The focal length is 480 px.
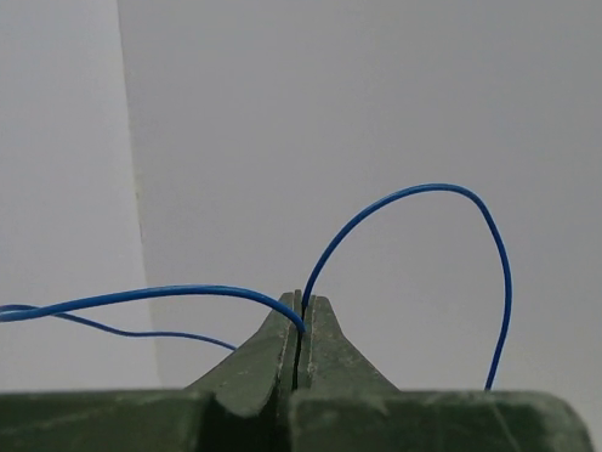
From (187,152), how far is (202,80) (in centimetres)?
7.3

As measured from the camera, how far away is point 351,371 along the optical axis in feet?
0.273

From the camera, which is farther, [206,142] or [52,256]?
[206,142]

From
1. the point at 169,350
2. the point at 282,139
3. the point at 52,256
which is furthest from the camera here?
the point at 169,350

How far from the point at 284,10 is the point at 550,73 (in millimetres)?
238

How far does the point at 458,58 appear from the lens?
1.355 feet

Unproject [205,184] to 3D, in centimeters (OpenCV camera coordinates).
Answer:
(-9.9, -4.3, 50.4)

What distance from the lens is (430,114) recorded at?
0.433m

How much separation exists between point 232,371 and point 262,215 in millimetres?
418

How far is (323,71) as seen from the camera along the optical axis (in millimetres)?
442

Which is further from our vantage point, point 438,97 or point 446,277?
point 446,277

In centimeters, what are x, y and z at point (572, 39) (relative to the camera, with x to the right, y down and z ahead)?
(22.6, -15.5, 38.9)

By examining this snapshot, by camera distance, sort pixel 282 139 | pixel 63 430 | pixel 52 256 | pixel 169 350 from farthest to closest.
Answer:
pixel 169 350
pixel 282 139
pixel 52 256
pixel 63 430

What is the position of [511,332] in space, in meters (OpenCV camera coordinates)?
(0.221, 0.111, 0.482)

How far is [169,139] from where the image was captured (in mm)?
497

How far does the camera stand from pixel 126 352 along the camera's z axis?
51.8 centimetres

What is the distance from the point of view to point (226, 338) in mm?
561

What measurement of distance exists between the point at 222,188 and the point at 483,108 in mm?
266

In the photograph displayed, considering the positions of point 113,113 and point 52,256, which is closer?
point 52,256

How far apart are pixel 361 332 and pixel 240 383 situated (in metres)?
0.457

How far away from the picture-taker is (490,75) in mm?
411

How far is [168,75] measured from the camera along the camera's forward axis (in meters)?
0.476

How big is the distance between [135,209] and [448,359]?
0.380 metres
